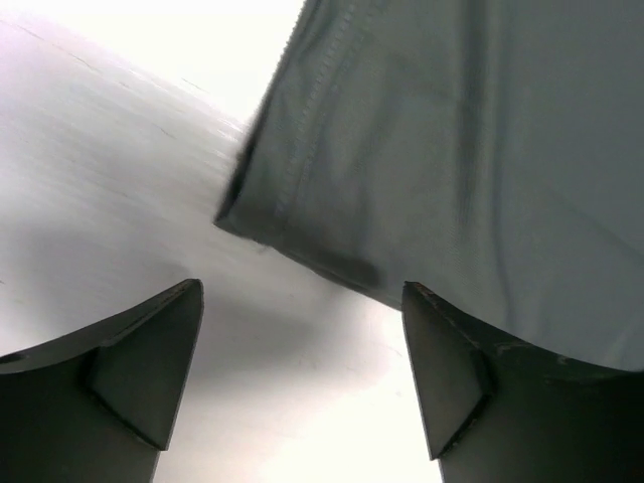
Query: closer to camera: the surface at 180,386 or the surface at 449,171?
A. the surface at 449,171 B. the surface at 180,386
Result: B.
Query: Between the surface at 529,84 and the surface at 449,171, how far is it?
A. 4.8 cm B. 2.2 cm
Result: A.
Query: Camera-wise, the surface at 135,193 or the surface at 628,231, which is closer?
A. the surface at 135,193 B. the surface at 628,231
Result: A.
